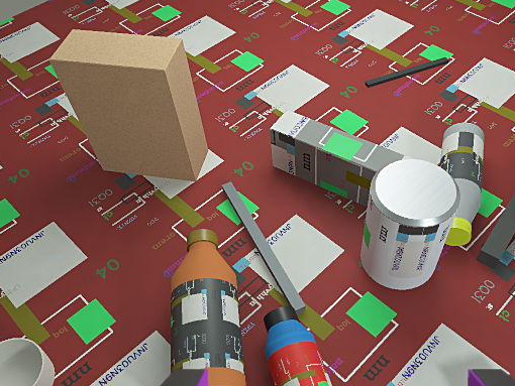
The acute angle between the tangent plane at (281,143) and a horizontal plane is 90 deg.
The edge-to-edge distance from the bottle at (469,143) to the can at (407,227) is 0.006 m.
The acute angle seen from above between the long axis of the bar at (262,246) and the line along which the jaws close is 62 deg.
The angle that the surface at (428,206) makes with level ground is 0 deg.
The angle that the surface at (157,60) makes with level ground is 0 deg.
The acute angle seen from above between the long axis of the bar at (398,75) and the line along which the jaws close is 23 deg.
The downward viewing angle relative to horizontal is 49 deg.
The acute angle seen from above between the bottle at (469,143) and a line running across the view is 73 deg.
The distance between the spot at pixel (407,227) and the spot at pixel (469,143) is 0.189 m.
